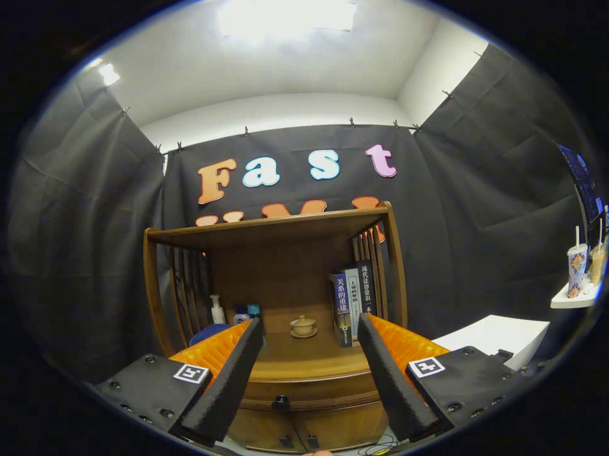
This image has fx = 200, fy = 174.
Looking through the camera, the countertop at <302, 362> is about 46.4 centimetres away.
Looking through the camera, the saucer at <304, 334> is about 64.5 centimetres away.
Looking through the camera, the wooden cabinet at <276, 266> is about 78.4 centimetres away.
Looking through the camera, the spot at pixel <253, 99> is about 161.9 centimetres away.
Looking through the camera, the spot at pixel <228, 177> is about 125.0 centimetres away.
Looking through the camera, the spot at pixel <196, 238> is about 48.1 centimetres away.
